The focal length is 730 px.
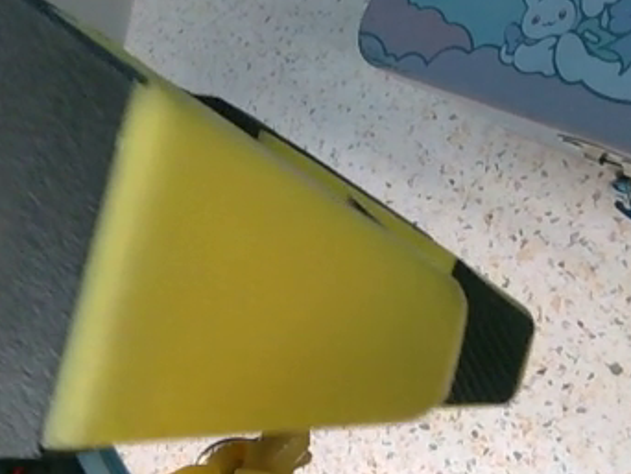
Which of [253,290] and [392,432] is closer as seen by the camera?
[253,290]

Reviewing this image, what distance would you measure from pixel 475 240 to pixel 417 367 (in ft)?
0.662

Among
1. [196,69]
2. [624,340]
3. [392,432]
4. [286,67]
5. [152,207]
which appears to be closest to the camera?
[152,207]

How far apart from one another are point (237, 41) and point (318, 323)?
14.56 inches

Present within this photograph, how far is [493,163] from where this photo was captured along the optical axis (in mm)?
274

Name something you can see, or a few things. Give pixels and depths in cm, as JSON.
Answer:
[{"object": "key", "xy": [257, 449], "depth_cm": 9.2}]

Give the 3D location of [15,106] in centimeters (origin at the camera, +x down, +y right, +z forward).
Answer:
(-1.3, -3.0, 7.0)

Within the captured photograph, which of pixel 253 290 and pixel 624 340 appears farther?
pixel 624 340

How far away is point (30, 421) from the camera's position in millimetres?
64

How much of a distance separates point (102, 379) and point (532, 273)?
0.212 metres

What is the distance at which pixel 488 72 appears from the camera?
0.623ft

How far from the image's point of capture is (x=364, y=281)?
0.071 metres

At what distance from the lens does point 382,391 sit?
0.074 meters

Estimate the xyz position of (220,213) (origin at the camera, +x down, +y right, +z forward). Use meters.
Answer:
(-0.002, -0.009, 0.064)

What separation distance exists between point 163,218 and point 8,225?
0.018 m

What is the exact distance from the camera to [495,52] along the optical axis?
189 mm

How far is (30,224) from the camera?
6.7 cm

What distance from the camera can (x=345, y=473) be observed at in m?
0.289
